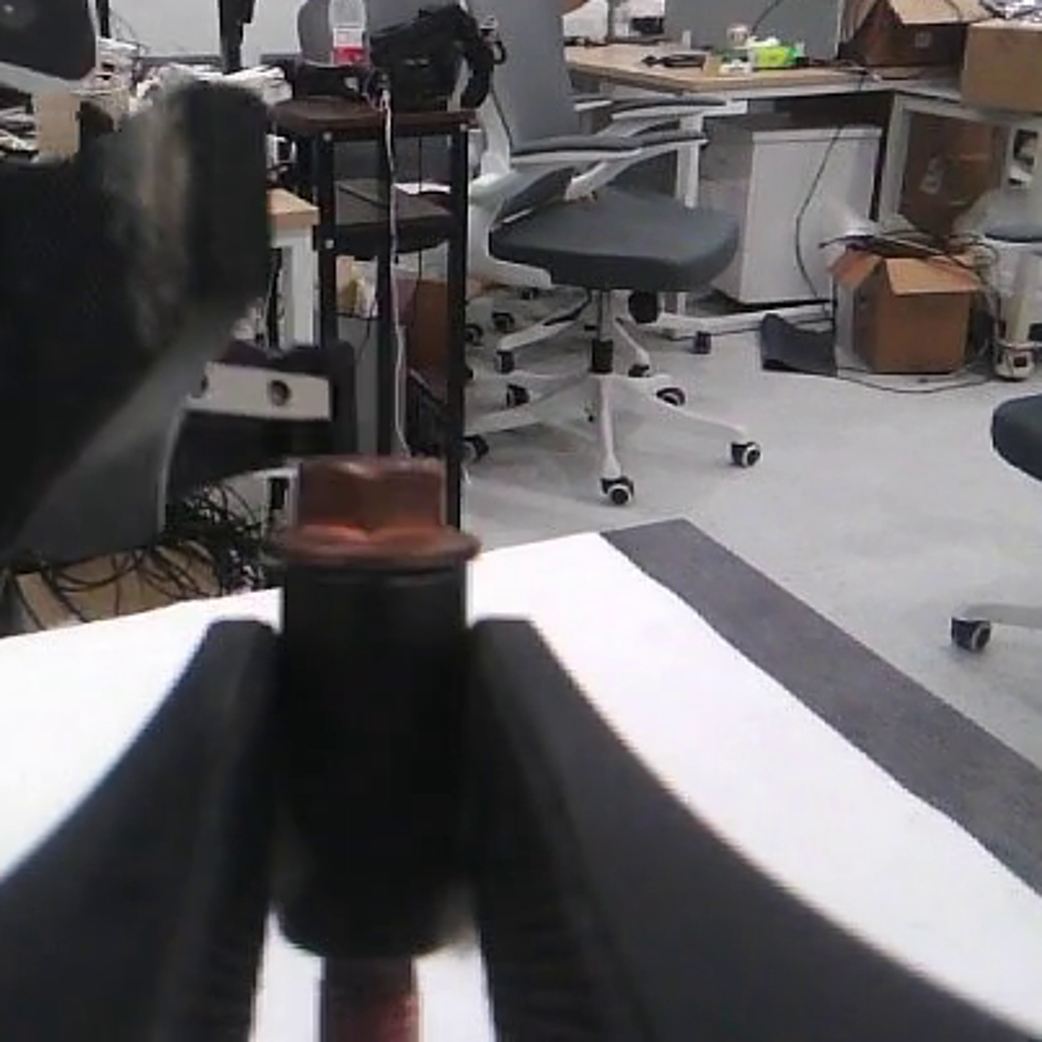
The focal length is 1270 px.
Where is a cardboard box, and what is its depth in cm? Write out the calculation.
Location: (1027, 65)
Edges: (1037, 111), (1040, 23)
Size in pixels = sqrt((1040 - 1037)^2 + (111 - 23)^2) = 88 px
Physical size: about 20.7 cm
Depth = focal length * physical size / size in pixels = 1270 * 20.7 / 88 = 298.7 cm
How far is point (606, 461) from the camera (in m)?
2.710
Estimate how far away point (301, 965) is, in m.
0.513
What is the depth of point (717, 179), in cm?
366.7
